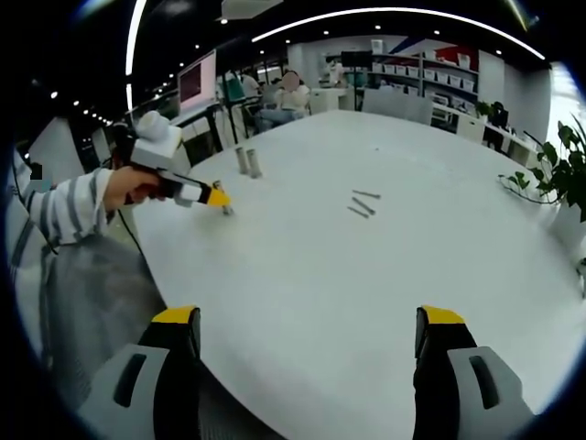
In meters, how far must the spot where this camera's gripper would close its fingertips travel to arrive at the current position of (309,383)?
0.08

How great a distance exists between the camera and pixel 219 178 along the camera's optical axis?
0.46 m

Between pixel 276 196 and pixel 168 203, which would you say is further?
pixel 168 203

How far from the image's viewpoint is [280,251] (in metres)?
0.26

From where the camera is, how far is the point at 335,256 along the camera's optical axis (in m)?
0.24

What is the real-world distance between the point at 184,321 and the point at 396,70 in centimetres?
548.3

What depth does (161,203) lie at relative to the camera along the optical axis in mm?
406

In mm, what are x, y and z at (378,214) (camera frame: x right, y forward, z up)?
(121, 293, 16)

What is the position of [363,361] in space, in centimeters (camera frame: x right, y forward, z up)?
(5.8, 14.2, -12.8)

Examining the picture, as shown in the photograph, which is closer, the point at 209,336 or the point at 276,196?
the point at 209,336

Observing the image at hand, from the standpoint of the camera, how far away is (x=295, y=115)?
6.720 feet

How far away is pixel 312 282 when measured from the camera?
0.22 m

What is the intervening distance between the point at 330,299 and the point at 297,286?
41mm

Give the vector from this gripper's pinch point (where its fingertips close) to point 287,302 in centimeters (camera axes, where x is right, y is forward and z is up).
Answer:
(-2.0, 7.6, -2.3)

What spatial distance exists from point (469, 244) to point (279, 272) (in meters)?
0.29

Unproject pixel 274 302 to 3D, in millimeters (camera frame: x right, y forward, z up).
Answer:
(-31, 201, -87)

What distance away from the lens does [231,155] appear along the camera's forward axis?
0.57m

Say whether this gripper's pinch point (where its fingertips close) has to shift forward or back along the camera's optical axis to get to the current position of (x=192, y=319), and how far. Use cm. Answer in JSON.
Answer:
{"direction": "back", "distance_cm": 4.4}

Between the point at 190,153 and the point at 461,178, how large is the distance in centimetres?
232.8

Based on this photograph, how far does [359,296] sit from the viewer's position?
0.20 m

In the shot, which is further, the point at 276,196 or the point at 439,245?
the point at 276,196

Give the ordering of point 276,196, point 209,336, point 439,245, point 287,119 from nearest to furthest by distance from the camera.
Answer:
1. point 209,336
2. point 439,245
3. point 276,196
4. point 287,119

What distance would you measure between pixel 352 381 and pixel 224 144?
2249 millimetres

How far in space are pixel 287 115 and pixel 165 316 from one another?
2331 mm

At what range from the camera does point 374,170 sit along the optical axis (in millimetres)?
402

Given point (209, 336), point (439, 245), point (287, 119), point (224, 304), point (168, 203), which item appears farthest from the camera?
point (287, 119)

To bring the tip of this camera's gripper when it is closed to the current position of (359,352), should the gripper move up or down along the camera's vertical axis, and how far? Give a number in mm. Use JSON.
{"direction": "down", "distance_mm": 60}
